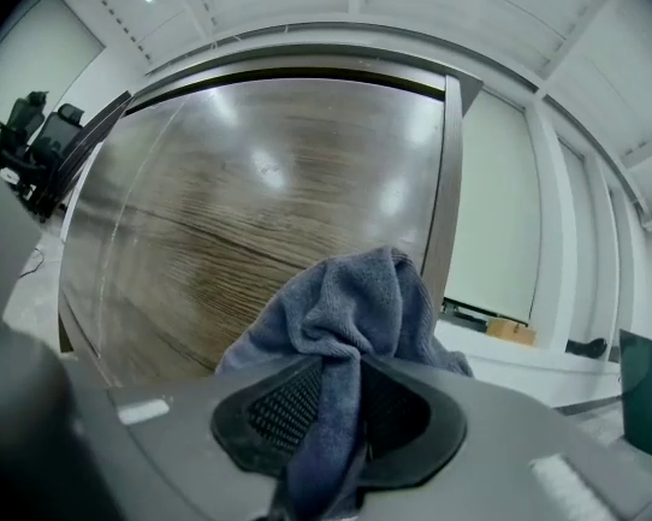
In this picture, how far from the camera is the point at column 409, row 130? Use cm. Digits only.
12.8
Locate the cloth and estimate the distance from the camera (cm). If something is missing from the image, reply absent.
column 344, row 312, 10.0 cm
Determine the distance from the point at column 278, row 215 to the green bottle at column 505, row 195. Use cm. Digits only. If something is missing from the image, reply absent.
absent
